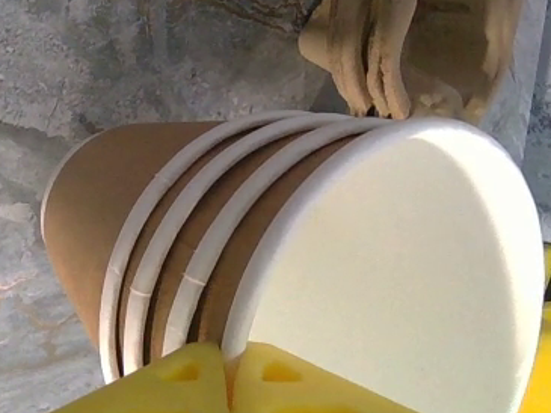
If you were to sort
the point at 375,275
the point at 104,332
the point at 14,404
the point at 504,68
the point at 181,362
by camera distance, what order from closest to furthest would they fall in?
the point at 181,362 → the point at 104,332 → the point at 375,275 → the point at 14,404 → the point at 504,68

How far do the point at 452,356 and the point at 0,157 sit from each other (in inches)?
5.74

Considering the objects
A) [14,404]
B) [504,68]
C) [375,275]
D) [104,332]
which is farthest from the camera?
[504,68]

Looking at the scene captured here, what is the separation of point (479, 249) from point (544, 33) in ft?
1.58

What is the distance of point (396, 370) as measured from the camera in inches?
6.00

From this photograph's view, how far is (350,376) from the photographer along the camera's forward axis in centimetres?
15.5

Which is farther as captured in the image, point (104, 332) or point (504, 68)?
point (504, 68)

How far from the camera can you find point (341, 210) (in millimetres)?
147

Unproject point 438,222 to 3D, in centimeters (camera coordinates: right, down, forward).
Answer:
(3.7, 0.3, 14.2)

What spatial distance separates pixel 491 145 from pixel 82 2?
141mm

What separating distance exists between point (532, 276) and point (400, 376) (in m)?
0.04

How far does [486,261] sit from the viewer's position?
142 millimetres

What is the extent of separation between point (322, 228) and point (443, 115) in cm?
12.8

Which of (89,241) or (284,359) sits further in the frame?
(89,241)

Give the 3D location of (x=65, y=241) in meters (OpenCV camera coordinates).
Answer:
(-0.058, 0.010, 0.160)

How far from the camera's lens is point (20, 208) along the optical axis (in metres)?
0.20

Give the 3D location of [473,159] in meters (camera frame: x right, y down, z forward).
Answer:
(0.039, -0.010, 0.122)

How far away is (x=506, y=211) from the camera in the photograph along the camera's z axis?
0.436 feet

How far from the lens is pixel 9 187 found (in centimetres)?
19.1

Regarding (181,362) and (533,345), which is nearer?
(181,362)

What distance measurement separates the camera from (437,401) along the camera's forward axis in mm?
147

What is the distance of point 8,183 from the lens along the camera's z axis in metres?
0.19

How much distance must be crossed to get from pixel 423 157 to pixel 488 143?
1.6 cm
